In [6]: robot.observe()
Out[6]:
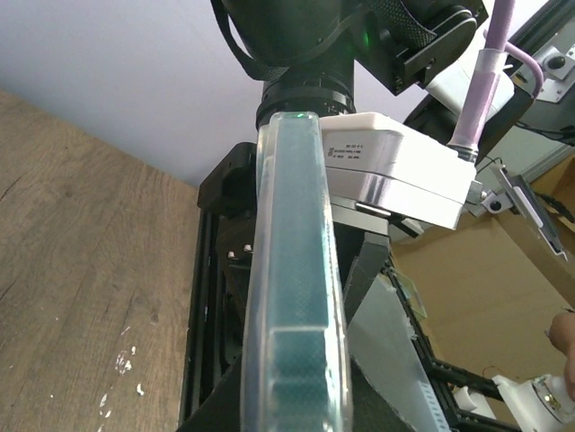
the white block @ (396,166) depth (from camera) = 11.6 centimeters
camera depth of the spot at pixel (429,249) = 362.7 centimeters
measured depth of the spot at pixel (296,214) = 7.3 centimeters
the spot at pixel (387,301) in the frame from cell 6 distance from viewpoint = 88.8 centimeters
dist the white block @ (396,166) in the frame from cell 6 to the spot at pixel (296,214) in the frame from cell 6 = 5.8 centimeters
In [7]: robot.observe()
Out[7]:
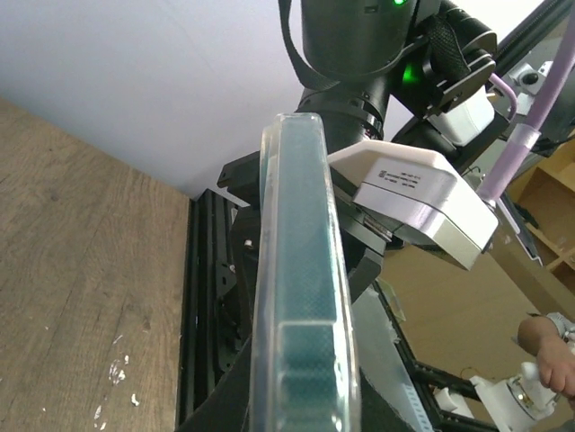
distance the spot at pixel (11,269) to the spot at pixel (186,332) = 20.5 centimeters
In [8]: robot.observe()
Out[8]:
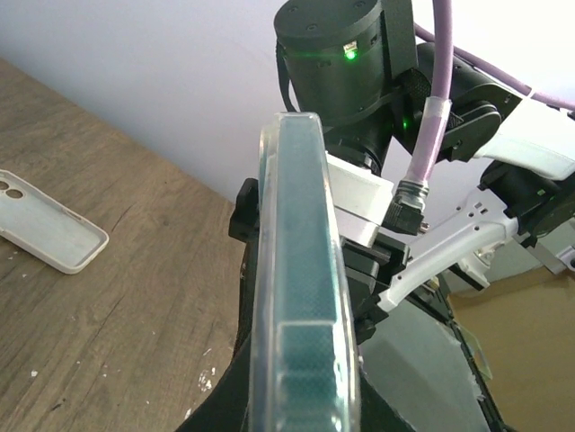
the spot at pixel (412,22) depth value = 19.1 centimeters
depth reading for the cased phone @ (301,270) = 6.2 centimeters
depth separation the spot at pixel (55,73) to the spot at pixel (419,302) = 29.2 centimeters
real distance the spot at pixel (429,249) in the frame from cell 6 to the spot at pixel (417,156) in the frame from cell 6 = 378.8 centimeters
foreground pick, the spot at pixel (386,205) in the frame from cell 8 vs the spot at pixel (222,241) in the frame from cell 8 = the spot at pixel (386,205) in the frame from cell 8
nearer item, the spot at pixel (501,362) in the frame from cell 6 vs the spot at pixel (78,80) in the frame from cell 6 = the spot at pixel (78,80) in the frame from cell 6
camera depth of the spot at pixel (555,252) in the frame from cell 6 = 59.7 centimeters
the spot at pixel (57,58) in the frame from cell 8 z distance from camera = 63.2 centimeters
